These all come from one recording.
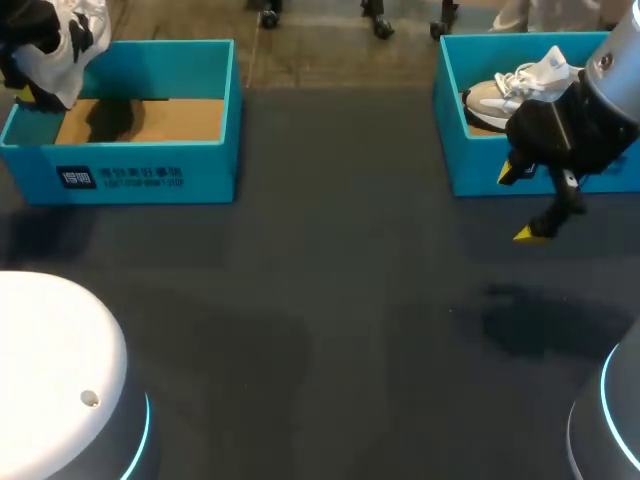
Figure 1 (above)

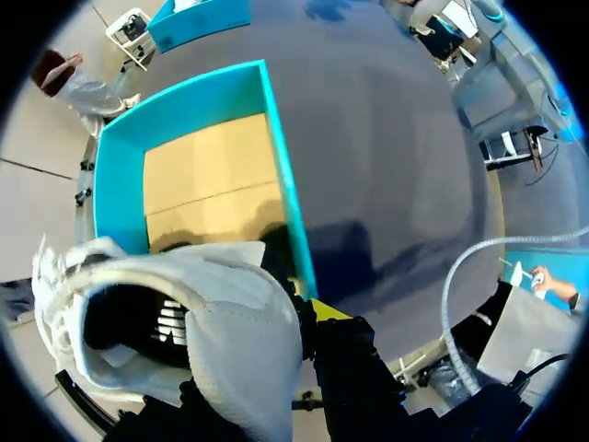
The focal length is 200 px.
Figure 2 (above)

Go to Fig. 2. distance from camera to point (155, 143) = 30.2 cm
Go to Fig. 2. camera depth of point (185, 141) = 31.9 cm
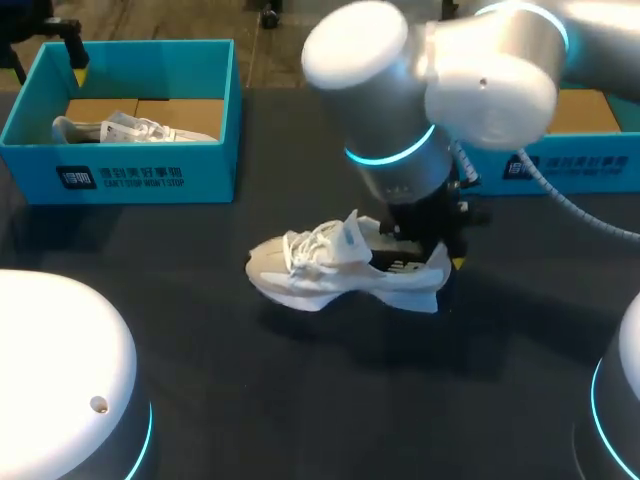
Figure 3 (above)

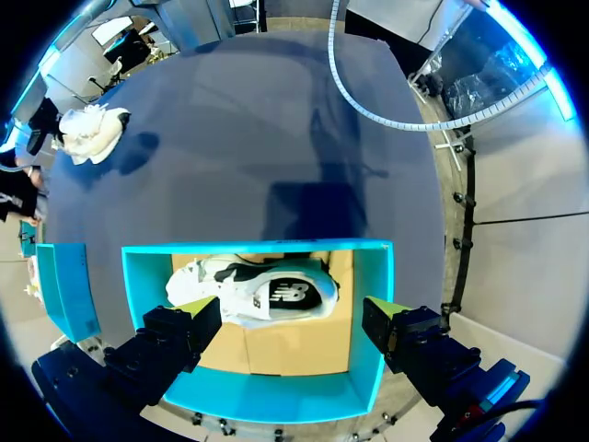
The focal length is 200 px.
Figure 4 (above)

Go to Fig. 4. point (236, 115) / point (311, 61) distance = 25.6 cm
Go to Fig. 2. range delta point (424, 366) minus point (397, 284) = 78.8 cm
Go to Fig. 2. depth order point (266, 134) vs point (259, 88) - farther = point (266, 134)
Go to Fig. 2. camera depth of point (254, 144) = 32.5 cm
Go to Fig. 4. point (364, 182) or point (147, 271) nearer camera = point (147, 271)
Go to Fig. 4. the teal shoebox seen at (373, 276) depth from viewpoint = 25.2 cm
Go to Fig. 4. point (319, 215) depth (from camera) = 35.0 cm
